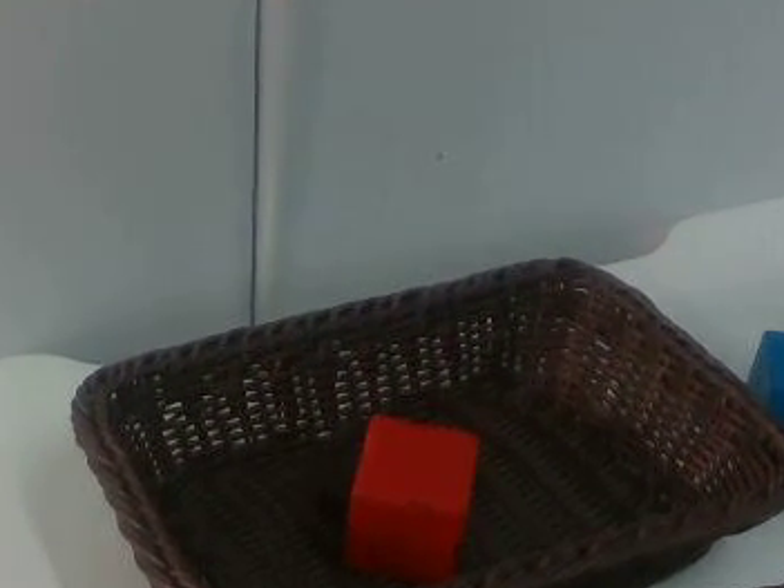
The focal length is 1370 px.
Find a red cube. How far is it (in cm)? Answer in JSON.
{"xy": [412, 490], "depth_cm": 56.6}
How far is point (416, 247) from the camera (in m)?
0.796
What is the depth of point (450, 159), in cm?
76.4
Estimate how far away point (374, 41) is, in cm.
69.5
